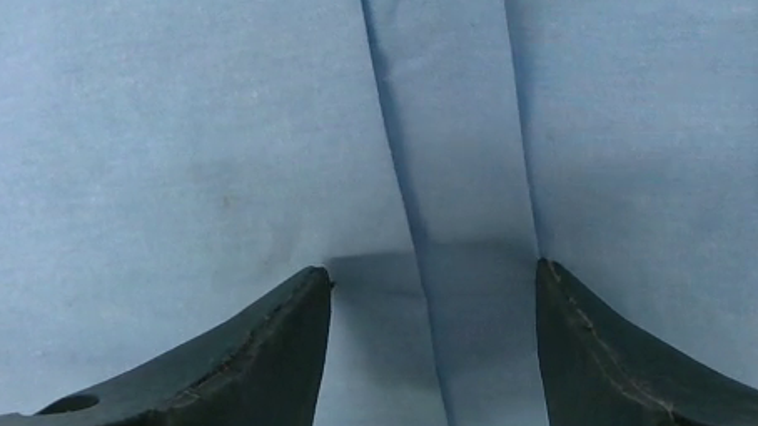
[INFO] TCP to the blue cloth at (419, 40) along tool axis: 4.0 cm
[INFO] left/right shift for the blue cloth at (419, 40): 0.2 cm to the left
